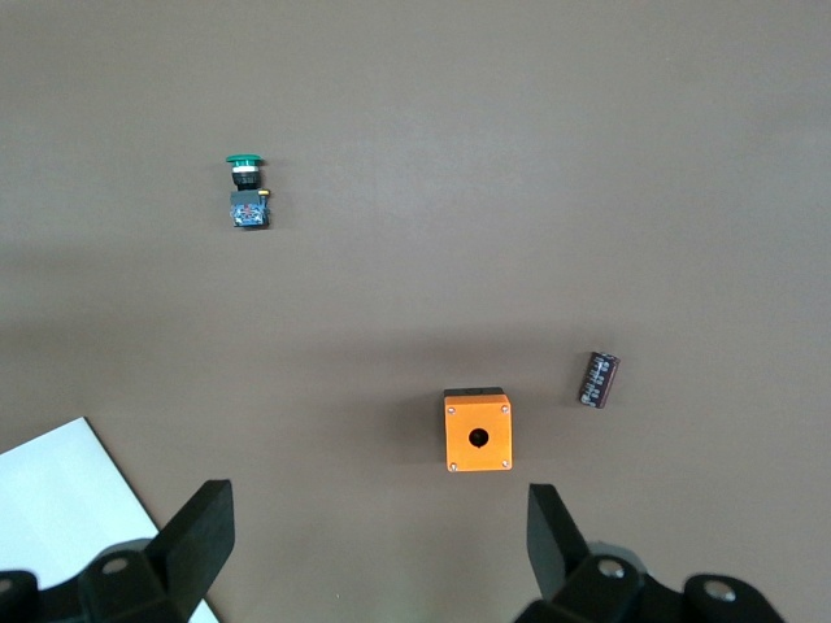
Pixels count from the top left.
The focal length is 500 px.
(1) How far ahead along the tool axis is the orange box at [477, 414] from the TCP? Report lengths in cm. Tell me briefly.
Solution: It's 38.4 cm.
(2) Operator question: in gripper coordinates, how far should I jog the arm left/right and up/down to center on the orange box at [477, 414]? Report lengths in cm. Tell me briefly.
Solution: Move 7.9 cm to the right and 9.7 cm down.
